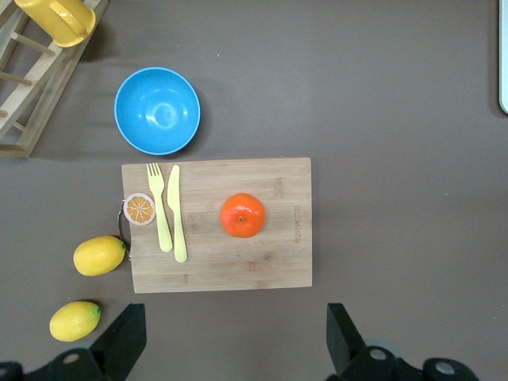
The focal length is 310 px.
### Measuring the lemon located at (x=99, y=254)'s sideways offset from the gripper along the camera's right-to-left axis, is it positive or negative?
positive

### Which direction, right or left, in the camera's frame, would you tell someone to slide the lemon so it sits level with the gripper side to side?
right

